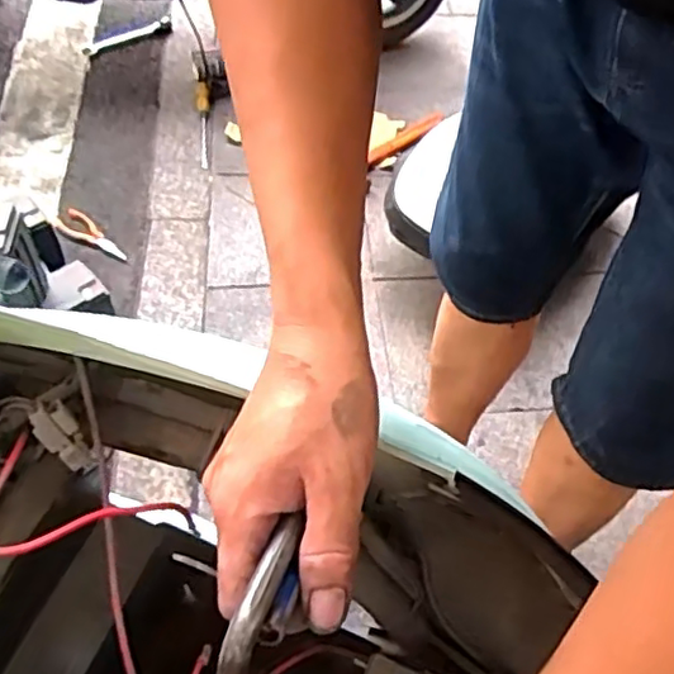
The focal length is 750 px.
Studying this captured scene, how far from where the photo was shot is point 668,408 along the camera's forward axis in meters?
0.61

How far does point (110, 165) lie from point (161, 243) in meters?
0.23

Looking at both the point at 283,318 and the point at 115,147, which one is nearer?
the point at 283,318

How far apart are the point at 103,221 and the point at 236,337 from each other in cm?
37.5

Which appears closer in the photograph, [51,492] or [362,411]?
[362,411]

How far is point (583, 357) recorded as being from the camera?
0.66m

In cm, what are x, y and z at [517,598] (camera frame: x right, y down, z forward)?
(12.2, 17.5, 51.0)

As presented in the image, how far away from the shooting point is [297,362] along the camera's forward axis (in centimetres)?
32.6

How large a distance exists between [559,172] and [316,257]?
35.4 centimetres

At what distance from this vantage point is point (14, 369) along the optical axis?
0.45 metres

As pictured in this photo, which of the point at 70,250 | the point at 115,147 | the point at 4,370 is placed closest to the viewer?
the point at 4,370

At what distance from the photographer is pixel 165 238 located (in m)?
1.39

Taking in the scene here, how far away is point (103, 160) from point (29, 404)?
117.9 centimetres

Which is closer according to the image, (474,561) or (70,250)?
(474,561)

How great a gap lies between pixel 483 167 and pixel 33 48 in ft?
4.50

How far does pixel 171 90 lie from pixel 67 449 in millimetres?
1343

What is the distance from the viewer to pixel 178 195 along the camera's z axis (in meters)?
1.46

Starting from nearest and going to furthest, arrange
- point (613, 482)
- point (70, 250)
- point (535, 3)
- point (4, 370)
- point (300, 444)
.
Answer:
point (300, 444) < point (4, 370) < point (535, 3) < point (613, 482) < point (70, 250)

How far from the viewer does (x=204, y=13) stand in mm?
1622

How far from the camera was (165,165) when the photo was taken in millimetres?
1499

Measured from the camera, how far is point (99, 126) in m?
1.54

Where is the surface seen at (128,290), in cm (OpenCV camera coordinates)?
(-35.4, -8.1, 129.8)

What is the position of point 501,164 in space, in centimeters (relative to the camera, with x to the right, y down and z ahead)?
(13.6, -14.4, 61.3)
